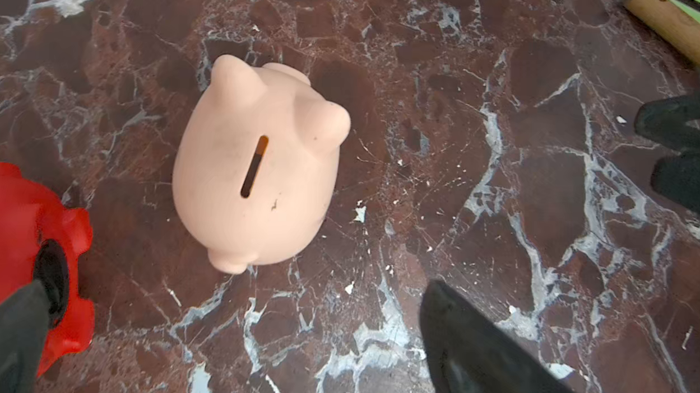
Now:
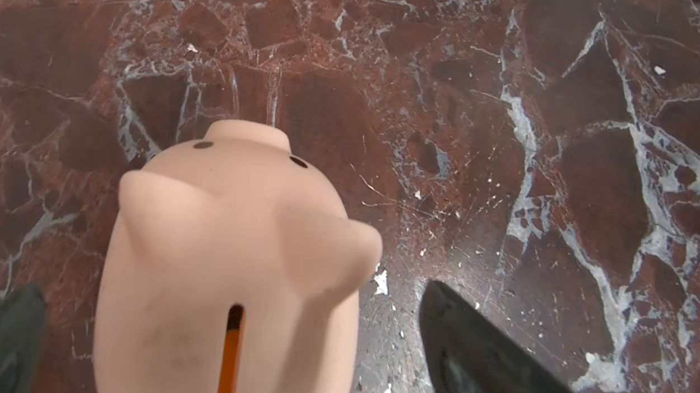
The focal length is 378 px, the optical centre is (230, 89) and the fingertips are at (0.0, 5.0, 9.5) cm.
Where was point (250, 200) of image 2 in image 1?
[282, 90]
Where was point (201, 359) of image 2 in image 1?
[241, 155]
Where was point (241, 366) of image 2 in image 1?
[262, 164]
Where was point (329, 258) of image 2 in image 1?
[319, 121]
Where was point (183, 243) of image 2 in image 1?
[242, 100]
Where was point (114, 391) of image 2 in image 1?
[189, 170]
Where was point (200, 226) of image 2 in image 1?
[253, 94]
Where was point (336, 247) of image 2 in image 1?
[327, 116]
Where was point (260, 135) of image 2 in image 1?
[294, 74]
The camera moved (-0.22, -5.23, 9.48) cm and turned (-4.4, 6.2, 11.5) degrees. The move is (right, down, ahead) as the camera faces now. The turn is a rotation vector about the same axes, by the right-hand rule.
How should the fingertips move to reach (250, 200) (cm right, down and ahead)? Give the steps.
Match in image 1: (282, 90)
Lens distortion: small
Without the rotation = (282, 90) rotated by (4.4, -6.2, -11.5) degrees = (237, 55)
Disparity in y = 55 - 200 = -145 px
Pixels from centre = 55 - 89 = -34 px
Depth = (focal length · move down - pixels from centre · move ahead) / disparity = (378 · (-5.23) - (-34) · 9.48) / (-145) = (-1976.94 - (-322.32)) / (-145) = -1654.62 / (-145) = 11.4 cm
Right of the camera = (x - centre x) · depth / focal length = (250 - 230) · 11.4 / 378 = 0.6 cm
Down from the camera = (y - centre y) · depth / focal length = (200 - 89) · 11.4 / 378 = 3.3 cm
Offset = (right, down, depth) - fingertips = (0.6, 3.3, 11.4) - (0.0, 5.0, 9.5) = (0.6, -1.7, 1.9) cm
Is that point where the fingertips would close? no
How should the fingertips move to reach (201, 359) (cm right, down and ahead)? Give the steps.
Match in image 1: (241, 155)
Lens distortion: small
Without the rotation = (241, 155) rotated by (4.4, -6.2, -11.5) degrees = (210, 126)
Disparity in y = 126 - 359 = -233 px
Pixels from centre = 126 - 89 = 37 px
Depth = (focal length · move down - pixels from centre · move ahead) / disparity = (378 · (-5.23) - 37 · 9.48) / (-233) = (-1976.94 - 350.76) / (-233) = -2327.7 / (-233) = 10.0 cm
Right of the camera ≈ -0.8 cm
Down from the camera ≈ 6.7 cm
Offset = (right, down, depth) - fingertips = (-0.8, 6.7, 10.0) - (0.0, 5.0, 9.5) = (-0.8, 1.7, 0.5) cm
Is that point where the fingertips would close? maybe
